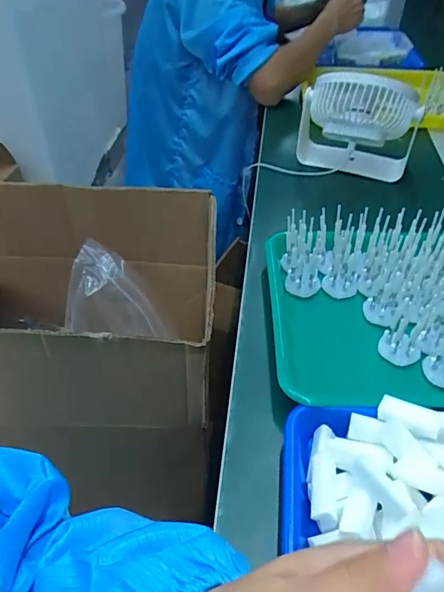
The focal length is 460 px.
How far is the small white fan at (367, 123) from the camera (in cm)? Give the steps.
Endpoints: (302, 94), (422, 119)
Actual span ≈ 18.5 cm
Span in pixels = √((422 − 302)² + (119 − 94)²) = 123 px
Depth = focal length × actual span / span in pixels = 460 × 18.5 / 123 = 69.2 cm
